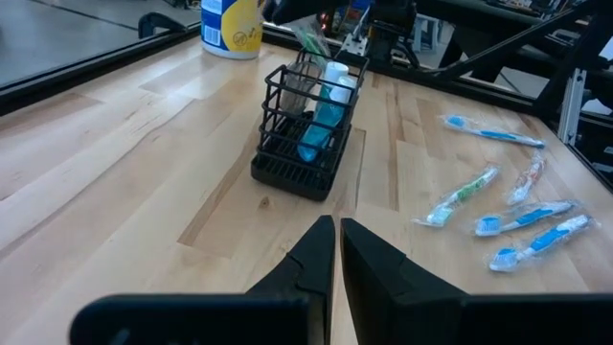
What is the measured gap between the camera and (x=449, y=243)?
26.8cm

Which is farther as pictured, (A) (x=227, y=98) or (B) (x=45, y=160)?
(A) (x=227, y=98)

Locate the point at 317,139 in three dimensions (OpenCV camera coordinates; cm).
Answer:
(0.8, -3.3, 28.4)

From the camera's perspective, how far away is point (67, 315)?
161 mm

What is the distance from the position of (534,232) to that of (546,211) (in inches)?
2.11

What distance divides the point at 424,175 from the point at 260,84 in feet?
0.976

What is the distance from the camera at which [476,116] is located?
23.09 inches

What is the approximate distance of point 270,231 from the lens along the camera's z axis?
24.2 centimetres

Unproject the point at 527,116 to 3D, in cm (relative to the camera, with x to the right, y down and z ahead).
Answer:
(45.8, -12.4, 64.5)

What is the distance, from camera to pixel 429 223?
0.287m

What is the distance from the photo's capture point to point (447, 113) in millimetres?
568

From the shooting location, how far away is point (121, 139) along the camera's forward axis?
12.20 inches

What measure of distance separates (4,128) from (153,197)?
0.574 feet

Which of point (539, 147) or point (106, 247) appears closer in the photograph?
point (106, 247)

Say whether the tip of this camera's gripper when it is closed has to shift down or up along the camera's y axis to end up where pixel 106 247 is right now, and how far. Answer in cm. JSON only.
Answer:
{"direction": "down", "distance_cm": 2.8}

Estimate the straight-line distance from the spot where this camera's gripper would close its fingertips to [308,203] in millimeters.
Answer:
171

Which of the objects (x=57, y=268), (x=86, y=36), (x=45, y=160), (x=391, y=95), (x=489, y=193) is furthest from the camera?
(x=86, y=36)

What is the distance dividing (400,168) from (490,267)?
151 millimetres

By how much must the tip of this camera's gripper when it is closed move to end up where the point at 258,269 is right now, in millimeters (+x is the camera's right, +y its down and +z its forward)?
(-45, 45, 100)

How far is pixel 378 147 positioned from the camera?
1.333 feet

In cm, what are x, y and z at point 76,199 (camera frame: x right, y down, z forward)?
(-17.5, 1.8, 23.0)

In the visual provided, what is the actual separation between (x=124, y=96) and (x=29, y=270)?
0.893 ft

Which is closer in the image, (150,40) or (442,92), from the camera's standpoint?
(150,40)

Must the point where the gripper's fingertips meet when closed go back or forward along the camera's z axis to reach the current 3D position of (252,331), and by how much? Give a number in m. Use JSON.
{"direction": "back", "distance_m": 0.074}

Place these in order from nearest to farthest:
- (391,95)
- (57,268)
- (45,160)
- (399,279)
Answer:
1. (399,279)
2. (57,268)
3. (45,160)
4. (391,95)

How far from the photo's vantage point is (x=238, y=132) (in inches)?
14.49

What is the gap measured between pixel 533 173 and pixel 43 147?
0.568 metres
